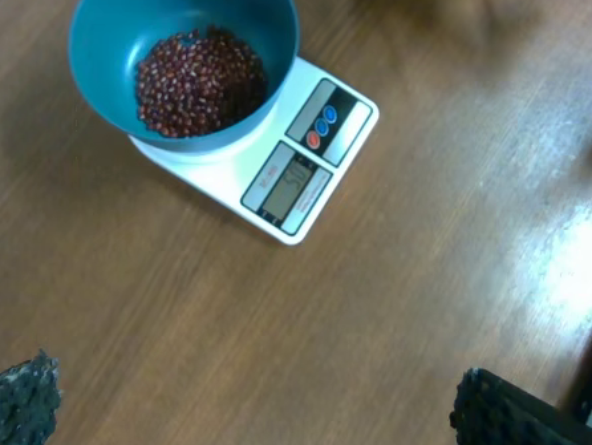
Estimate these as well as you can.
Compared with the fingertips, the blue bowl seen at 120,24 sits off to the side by 11.9 cm to the left.
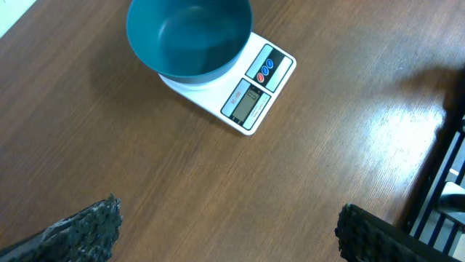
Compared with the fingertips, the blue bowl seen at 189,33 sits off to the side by 6.9 cm to the left.
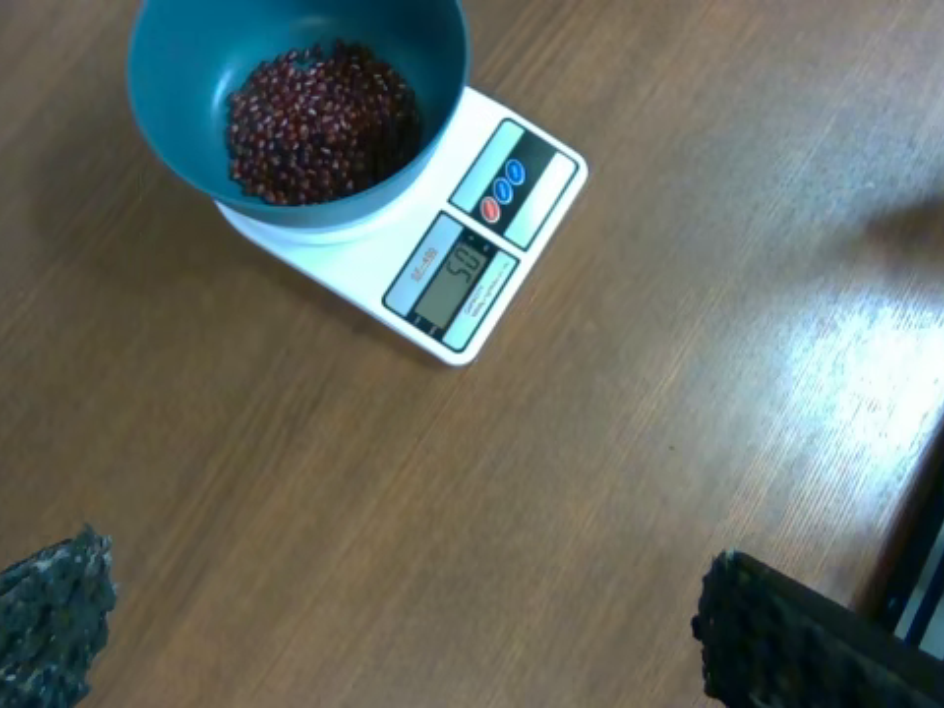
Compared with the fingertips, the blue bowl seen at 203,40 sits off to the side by 11.9 cm to the left.
